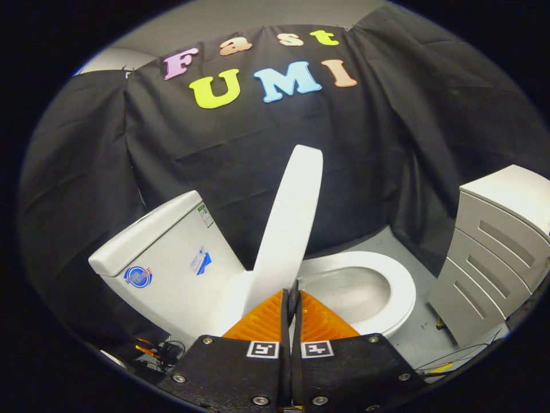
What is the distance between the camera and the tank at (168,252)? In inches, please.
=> approximately 12.3 inches
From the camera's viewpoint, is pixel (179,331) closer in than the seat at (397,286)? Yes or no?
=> yes
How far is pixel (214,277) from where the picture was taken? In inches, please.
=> approximately 16.3 inches
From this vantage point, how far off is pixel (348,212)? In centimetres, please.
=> approximately 116.7 centimetres
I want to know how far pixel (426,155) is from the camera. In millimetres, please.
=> approximately 763 millimetres
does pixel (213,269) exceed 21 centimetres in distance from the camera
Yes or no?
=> yes
